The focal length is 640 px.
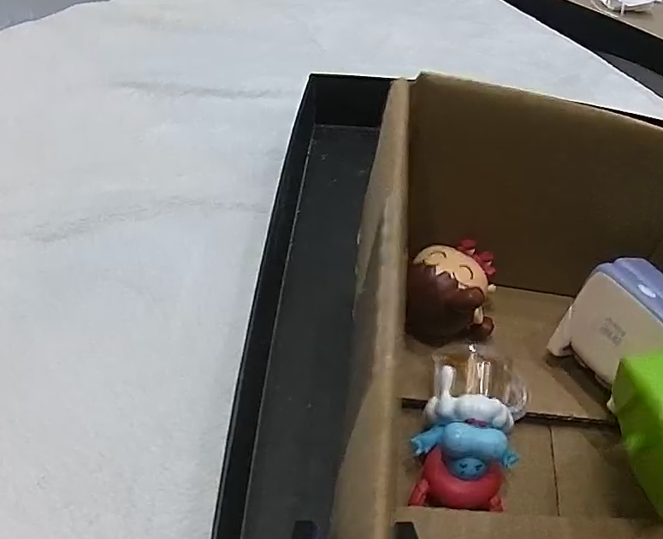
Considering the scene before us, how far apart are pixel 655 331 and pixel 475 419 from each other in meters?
0.078

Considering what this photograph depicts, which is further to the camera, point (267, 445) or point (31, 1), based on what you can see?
point (31, 1)

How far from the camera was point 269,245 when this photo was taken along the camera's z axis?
0.271 metres

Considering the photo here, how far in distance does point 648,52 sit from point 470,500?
1.764 feet

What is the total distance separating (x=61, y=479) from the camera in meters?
0.221

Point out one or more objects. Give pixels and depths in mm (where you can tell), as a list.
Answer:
- brown-haired doll (448, 294): 243 mm
- black tray (269, 363): 261 mm
- clear mug (478, 376)

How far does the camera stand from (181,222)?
1.086 feet

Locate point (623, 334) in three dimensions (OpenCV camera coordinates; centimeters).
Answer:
(11.2, 2.2, 22.7)

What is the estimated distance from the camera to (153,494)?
0.716 feet

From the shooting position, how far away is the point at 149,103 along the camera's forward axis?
42.4 centimetres

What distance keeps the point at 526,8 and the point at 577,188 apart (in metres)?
0.474

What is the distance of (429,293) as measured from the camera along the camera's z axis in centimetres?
24.6

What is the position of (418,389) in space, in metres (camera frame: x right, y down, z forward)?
(0.034, 0.047, 0.245)

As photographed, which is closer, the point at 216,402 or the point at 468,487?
the point at 468,487

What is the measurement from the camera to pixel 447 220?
270mm

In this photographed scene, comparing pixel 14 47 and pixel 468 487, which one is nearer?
pixel 468 487

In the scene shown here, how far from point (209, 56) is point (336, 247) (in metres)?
0.246

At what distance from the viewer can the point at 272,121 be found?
0.407 m
